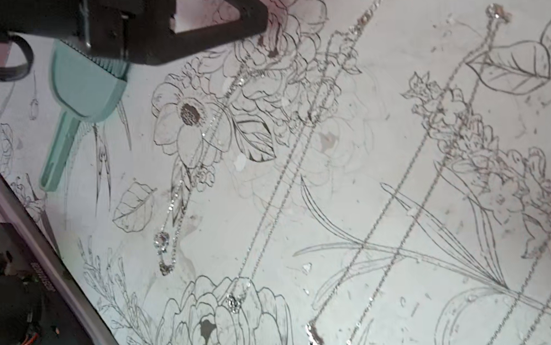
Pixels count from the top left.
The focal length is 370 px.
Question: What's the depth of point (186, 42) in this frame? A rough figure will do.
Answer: The distance between the lens and point (186, 42) is 9 inches.

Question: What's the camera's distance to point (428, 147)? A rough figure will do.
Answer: The distance from the camera to point (428, 147) is 8 inches.

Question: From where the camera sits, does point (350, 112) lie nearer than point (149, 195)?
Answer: Yes.

